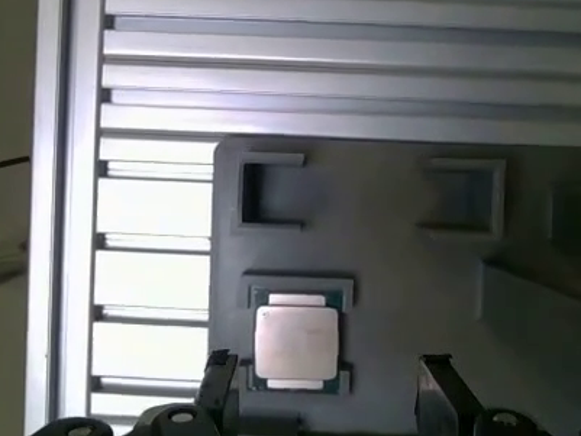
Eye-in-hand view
Question: I'd like to know the distance between the spot at pixel 76,105 and the spot at pixel 441,349. [m] Return JSON.
Answer: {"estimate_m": 0.237}

Question: What is the distance between the spot at pixel 210,232 and the spot at pixel 309,126, measured point to point? [m] Return JSON.
Answer: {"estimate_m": 0.077}

Question: At what distance from the camera does the spot at pixel 76,105 appear? [m] Return JSON.
Answer: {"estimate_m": 0.308}

